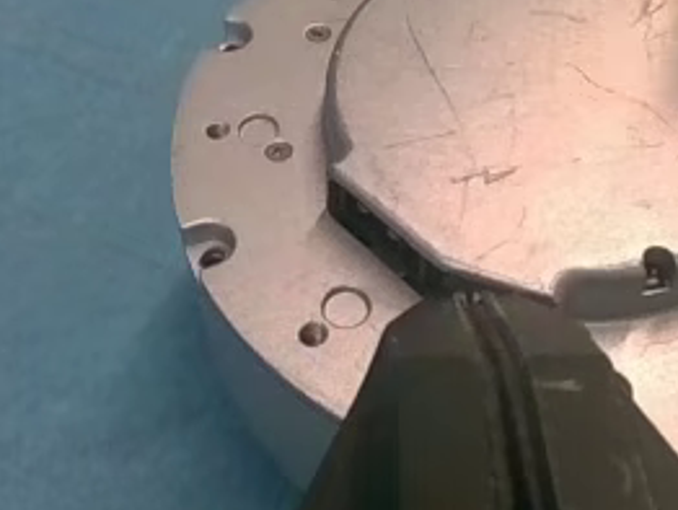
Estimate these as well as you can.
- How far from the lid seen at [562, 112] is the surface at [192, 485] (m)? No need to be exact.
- About 0.07 m
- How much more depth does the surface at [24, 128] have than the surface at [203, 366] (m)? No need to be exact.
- About 0.03 m
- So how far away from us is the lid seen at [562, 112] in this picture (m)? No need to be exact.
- About 0.12 m
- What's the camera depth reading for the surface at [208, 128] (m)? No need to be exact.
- About 0.13 m
